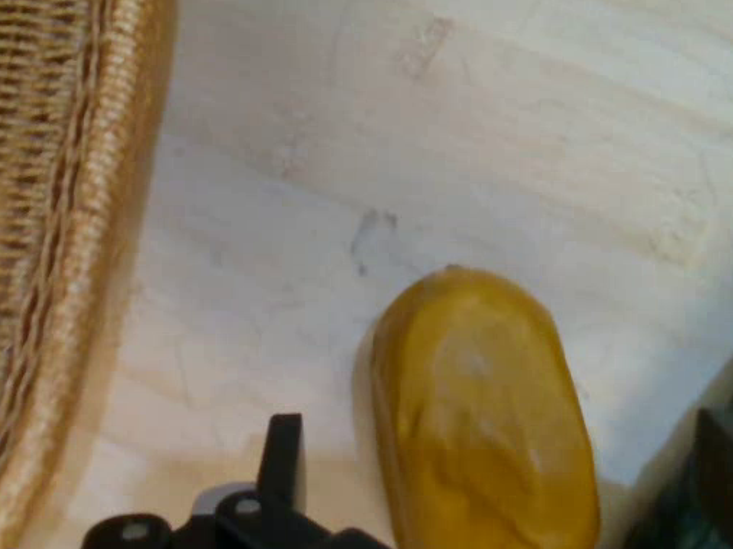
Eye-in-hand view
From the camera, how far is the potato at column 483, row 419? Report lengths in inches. The depth is 8.2 inches.
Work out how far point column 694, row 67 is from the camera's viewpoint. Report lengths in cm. 28.4 centimeters or so.
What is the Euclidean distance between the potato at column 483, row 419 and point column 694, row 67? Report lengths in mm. Best guess: 147 millimeters.
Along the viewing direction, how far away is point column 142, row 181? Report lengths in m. It's roughly 0.285 meters from the lens.
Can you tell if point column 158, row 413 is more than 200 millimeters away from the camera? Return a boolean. True
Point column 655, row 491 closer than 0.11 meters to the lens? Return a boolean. False
